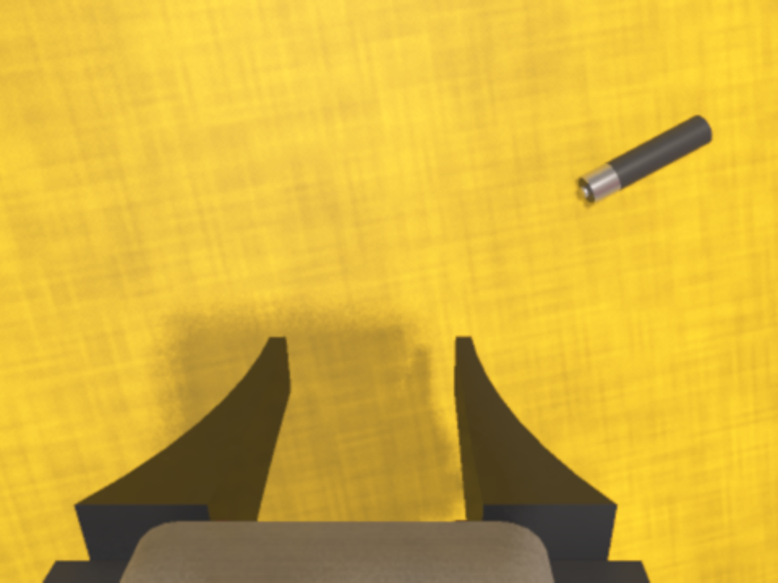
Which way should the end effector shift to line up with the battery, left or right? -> right
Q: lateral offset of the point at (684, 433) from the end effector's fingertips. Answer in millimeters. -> right by 113 millimetres
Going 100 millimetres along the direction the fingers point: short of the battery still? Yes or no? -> no
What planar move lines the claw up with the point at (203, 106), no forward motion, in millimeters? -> left by 54 millimetres, up by 52 millimetres
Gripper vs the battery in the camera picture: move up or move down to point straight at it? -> up
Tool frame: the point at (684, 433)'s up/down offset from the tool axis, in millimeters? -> down by 67 millimetres
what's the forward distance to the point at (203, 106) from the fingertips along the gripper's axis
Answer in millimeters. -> 63 millimetres
